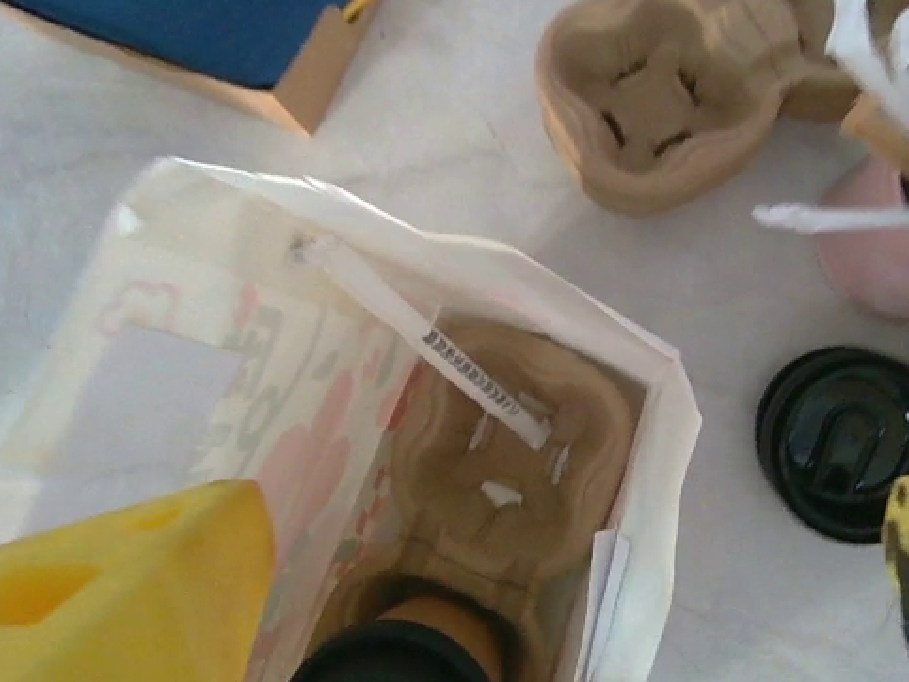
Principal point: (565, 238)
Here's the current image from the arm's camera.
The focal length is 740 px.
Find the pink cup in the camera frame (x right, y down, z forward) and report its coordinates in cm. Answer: (15.0, 1.6, 33.5)
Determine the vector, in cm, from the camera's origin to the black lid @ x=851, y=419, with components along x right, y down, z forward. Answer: (14.0, 8.9, 36.0)
